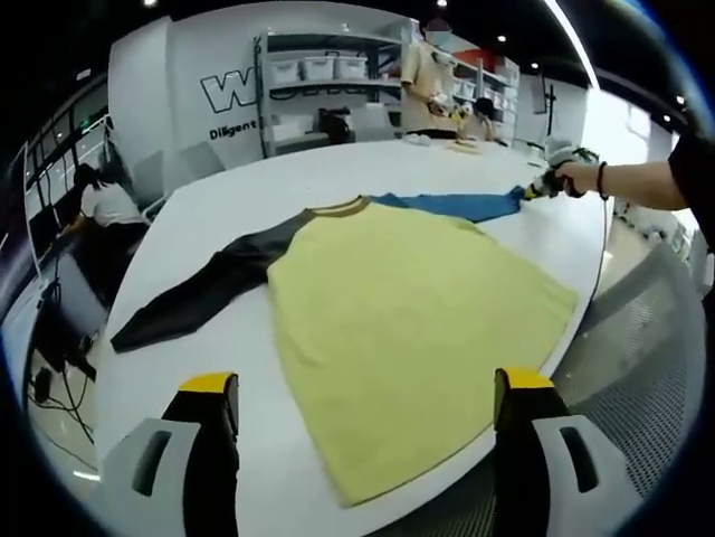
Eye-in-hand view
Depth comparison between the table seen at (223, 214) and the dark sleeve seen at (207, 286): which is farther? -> The table, it's more distant.
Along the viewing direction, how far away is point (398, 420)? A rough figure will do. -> Roughly 16 cm.
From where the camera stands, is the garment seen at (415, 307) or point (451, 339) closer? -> I'd say point (451, 339).
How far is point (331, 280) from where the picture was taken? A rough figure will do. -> The camera is 29 cm from point (331, 280).
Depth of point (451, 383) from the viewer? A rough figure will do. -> It's about 18 cm away.
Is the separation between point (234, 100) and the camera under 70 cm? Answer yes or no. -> no
